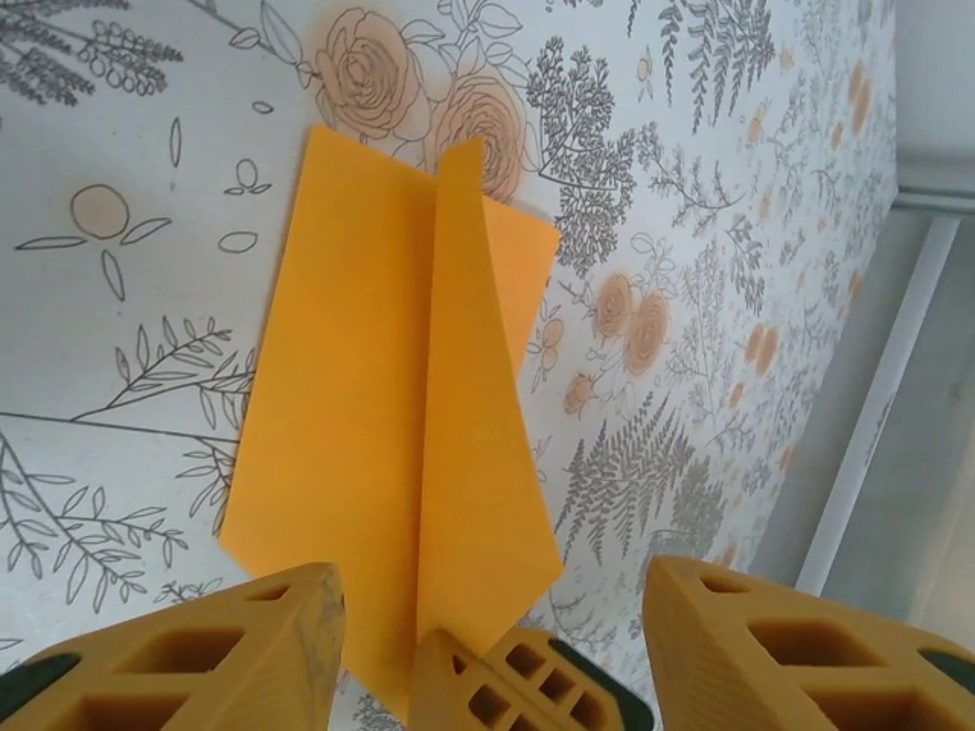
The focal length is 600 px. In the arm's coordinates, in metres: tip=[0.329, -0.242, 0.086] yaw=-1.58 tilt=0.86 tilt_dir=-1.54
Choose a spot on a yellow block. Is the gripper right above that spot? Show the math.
Yellow block: pixel (473, 571)
Going straight down, the gripper lands at: (248, 435)
Error right in the picture ≈ 0.036 m
Error up in the picture ≈ -0.045 m
Picture right, in the arm's axes = (cos(yaw), sin(yaw)) = (cos(-1.58), sin(-1.58)) = (-0.009, -1.000)
Picture up, in the arm's axes = (-sin(yaw), cos(yaw)) = (1.000, -0.009)
Move = error right * picture right + error up * picture up = 0.036 * (-0.009, -1.000) + (-0.045) * (1.000, -0.009) = (-0.045, -0.036) m
Goal = tip + move = (0.329, -0.242) + (-0.045, -0.036) = (0.284, -0.278) m
Length of the move = sqrt((-0.045)^2 + (-0.036)^2) = 0.058 m
Lined up (within 0.02 m)? 0.058 >= 0.02, so no
